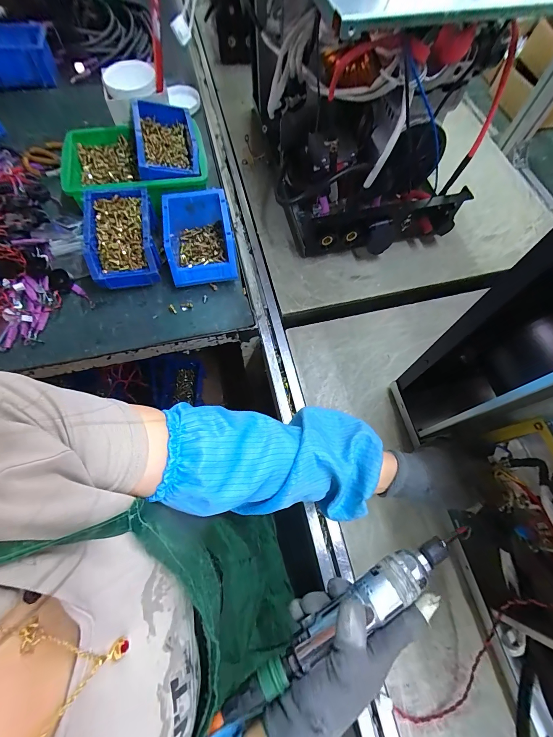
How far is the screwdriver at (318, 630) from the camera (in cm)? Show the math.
Edges: (207, 736), (468, 531)
Real size across the line of sight ≈ 30.9 cm
Apparent size = √((468 - 207)² + (736 - 531)²) = 332 px
Focal length ≈ 310 px
Depth = focal length × real size / apparent size = 310 × 30.9 / 332 = 28.9 cm
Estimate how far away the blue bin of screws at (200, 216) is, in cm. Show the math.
Edges: (193, 191), (205, 284)
Real size across the line of sight ≈ 16.4 cm
Apparent size = √((205 - 193)² + (284 - 191)²) = 94 px
Depth = focal length × real size / apparent size = 310 × 16.4 / 94 = 54.1 cm
